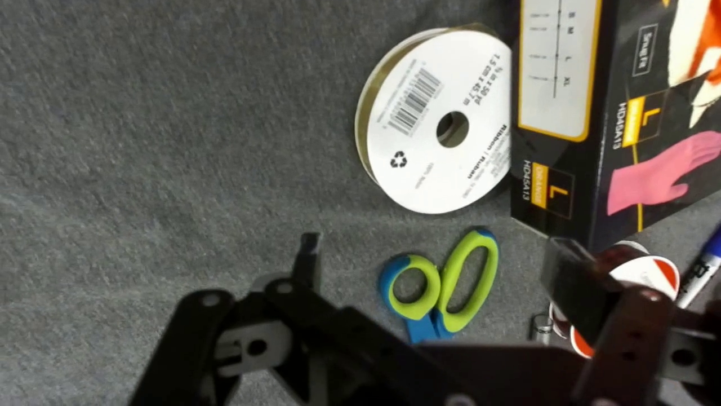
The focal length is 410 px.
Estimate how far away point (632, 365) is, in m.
0.081
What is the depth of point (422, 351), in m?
0.093
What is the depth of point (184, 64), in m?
0.195
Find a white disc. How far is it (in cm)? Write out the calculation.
Pixel: (449, 78)
Edges: (437, 213), (440, 34)
Size in pixels = √((440 − 437)² + (213 − 34)²) = 179 px
True size ≈ 9.8 cm
Depth = focal length × true size ÷ size in pixels = 410 × 9.8 ÷ 179 = 22.4 cm
